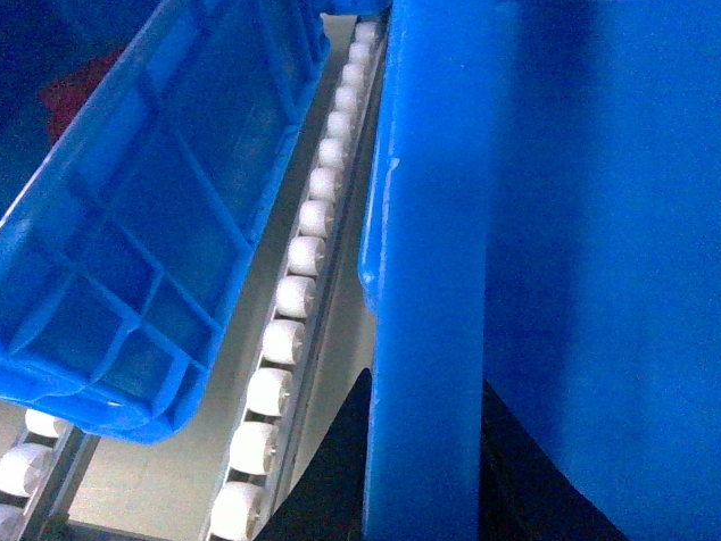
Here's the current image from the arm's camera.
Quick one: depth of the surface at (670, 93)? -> The surface at (670, 93) is at a depth of 0.222 m.
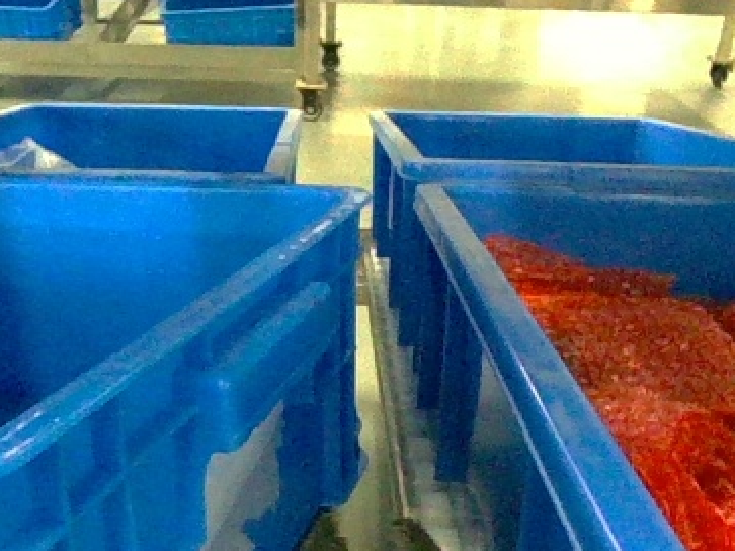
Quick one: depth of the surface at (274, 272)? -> The surface at (274, 272) is at a depth of 0.302 m.
